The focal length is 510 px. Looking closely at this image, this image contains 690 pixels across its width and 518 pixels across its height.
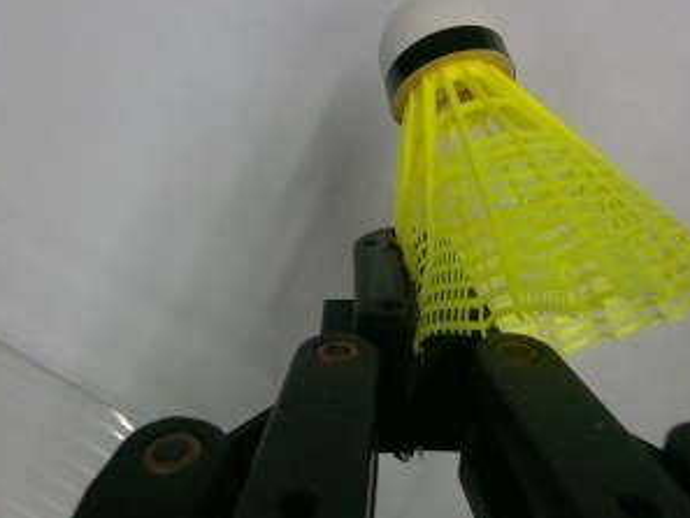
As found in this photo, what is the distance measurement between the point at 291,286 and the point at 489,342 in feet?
0.40

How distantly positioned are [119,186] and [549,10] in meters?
0.17

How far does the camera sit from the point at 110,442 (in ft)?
0.69

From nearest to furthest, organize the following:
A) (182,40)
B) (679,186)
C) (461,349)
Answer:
(461,349) < (679,186) < (182,40)

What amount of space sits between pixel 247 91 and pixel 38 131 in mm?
90

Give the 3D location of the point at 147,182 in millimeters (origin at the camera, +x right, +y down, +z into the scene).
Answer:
(-77, -30, 198)

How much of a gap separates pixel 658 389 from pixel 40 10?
273 mm

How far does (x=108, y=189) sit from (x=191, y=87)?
5.3cm

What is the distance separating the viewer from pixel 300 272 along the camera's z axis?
0.19 m

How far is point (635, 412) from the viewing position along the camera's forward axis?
173 millimetres

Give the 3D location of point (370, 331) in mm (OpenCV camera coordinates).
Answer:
(4, 12, 82)

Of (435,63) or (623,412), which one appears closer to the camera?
(435,63)

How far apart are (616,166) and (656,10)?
0.05m

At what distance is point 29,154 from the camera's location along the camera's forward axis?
0.676 feet

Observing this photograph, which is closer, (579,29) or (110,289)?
(579,29)

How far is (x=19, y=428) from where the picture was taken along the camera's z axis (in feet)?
0.71

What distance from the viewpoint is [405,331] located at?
0.08 metres

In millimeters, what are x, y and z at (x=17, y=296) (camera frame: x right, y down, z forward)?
(-137, 15, 211)

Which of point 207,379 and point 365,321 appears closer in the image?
point 365,321

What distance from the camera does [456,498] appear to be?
18.5 cm

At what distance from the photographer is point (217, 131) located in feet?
0.63

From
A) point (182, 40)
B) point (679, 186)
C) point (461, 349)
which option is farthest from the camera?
point (182, 40)

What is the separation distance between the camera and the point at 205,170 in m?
0.19
